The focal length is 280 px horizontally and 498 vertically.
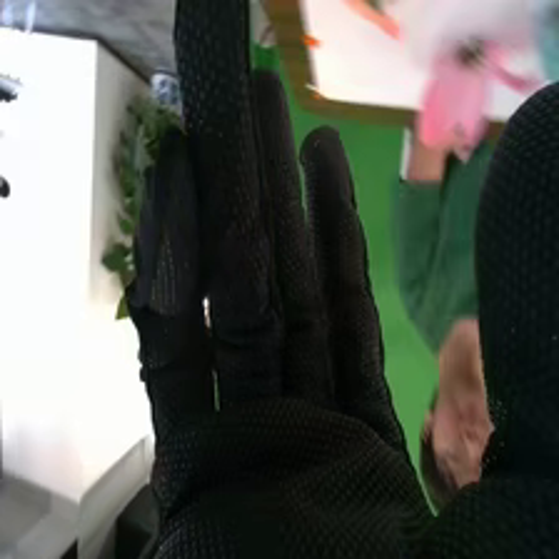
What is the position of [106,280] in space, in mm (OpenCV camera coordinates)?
(-1554, 15, 2467)

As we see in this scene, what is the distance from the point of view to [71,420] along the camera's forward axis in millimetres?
2502

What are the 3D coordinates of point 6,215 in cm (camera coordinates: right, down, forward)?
(-213.0, -26.8, 215.9)

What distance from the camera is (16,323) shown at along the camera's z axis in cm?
232.6

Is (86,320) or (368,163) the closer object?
(368,163)

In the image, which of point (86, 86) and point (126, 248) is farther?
point (126, 248)

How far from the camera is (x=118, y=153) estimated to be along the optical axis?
89.43 inches

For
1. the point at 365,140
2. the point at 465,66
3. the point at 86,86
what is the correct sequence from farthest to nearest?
the point at 86,86 → the point at 365,140 → the point at 465,66

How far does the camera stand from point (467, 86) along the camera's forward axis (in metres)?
0.210

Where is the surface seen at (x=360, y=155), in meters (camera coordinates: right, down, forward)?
(0.348, -0.306, 1.255)

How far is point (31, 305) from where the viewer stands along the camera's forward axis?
7.522 ft

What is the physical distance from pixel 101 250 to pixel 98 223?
154 millimetres

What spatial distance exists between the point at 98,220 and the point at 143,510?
244.3cm

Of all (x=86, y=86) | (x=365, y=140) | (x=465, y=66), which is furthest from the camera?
(x=86, y=86)

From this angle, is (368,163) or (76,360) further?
(76,360)

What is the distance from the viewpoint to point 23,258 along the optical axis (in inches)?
87.42

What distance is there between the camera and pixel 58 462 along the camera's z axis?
259.3cm

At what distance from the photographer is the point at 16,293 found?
7.467 ft

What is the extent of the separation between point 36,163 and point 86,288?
609 mm

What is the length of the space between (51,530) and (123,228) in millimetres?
1821

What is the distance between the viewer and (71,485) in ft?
8.643

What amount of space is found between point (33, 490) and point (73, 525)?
424 mm

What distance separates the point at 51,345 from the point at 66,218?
0.677 metres
